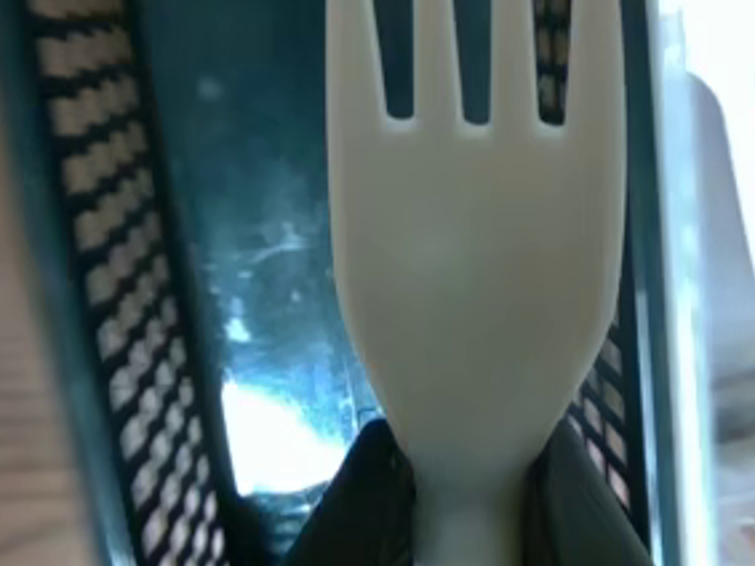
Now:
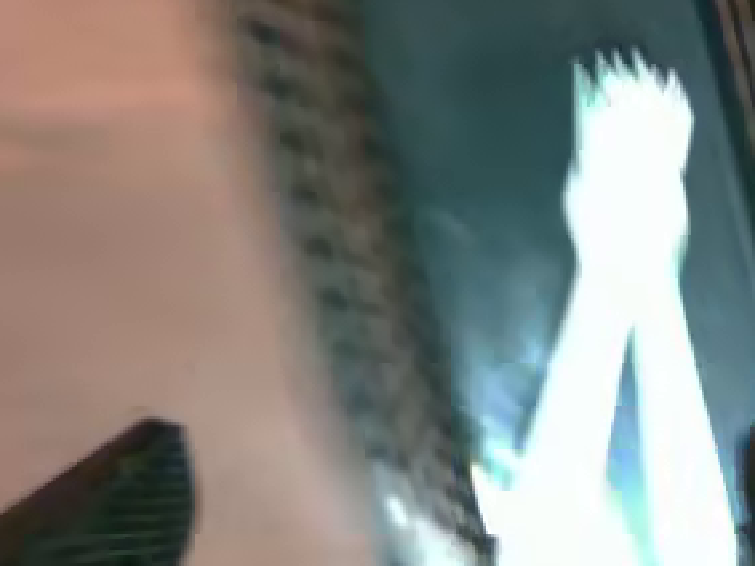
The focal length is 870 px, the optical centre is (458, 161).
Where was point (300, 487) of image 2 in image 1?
out of view
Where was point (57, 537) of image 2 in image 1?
on the gripper
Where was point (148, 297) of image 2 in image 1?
out of view
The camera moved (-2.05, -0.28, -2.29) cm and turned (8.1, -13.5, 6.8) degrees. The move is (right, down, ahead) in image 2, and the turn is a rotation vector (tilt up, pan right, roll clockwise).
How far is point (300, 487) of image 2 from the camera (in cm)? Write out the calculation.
In image 1: out of view, so can't triangulate
Estimated depth ≈ 29.0 cm
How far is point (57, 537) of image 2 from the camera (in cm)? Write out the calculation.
In image 1: it moves with the camera, so can't triangulate
Estimated depth ≈ 6.9 cm
